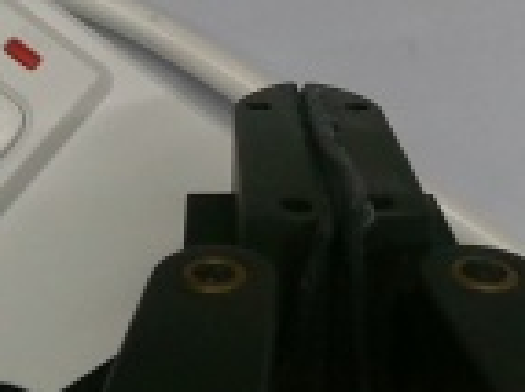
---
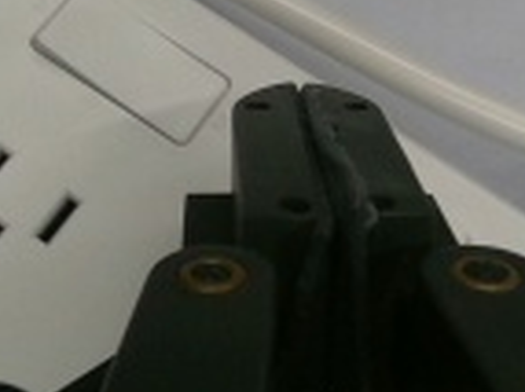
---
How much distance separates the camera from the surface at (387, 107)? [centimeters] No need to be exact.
Around 16 centimeters.

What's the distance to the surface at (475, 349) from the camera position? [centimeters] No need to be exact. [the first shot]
Approximately 6 centimeters.

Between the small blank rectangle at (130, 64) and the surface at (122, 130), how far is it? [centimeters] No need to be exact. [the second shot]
~1 centimeter

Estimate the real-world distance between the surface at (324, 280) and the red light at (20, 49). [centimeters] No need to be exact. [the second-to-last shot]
7 centimeters or so.

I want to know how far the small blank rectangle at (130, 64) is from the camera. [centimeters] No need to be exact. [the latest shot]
Maybe 12 centimeters.

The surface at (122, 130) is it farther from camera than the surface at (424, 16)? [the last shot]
no

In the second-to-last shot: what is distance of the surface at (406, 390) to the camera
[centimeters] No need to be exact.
I'd say 8 centimeters.

